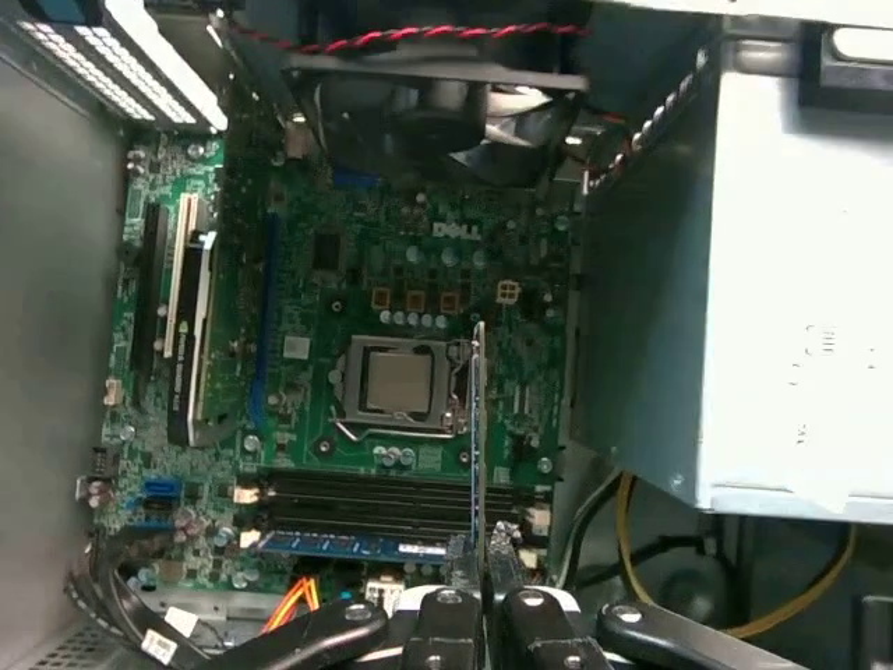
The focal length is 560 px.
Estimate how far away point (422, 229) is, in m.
0.304
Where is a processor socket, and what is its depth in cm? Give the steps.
Location: (405, 384)
Opposite edges: (400, 431), (404, 339)
Apparent size = √((404 − 400)² + (431 − 339)²) = 92 px
Real size ≈ 4.9 cm
Depth = focal length × real size / apparent size = 560 × 4.9 / 92 = 29.8 cm
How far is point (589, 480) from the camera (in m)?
0.308
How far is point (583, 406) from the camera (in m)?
0.289
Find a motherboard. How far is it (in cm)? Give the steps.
Location: (304, 422)
Opposite edges: (113, 332), (564, 393)
Apparent size = √((564 − 113)² + (393 − 332)²) = 455 px
Real size ≈ 24.7 cm
Depth = focal length × real size / apparent size = 560 × 24.7 / 455 = 30.4 cm
